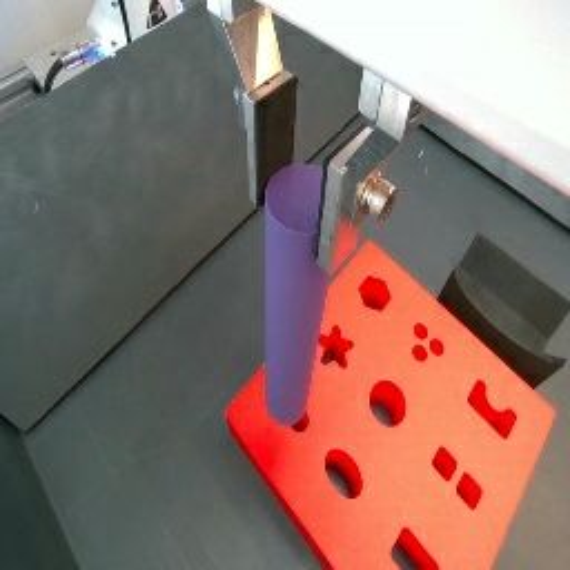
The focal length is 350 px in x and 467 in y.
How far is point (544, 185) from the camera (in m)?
0.50
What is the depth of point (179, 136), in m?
0.44
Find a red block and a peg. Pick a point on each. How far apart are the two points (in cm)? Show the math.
Red block: at (444, 502), depth ≈ 30.2 cm
Peg: at (292, 301), depth ≈ 18.0 cm
Gap in the image plane ≈ 19.3 cm
Depth gap = 30.2 - 18.0 = 12.2 cm
Distance = √(gap in the image plane² + depth gap²) = √(19.3² + 12.2²) = 22.8 cm
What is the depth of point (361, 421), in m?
0.33
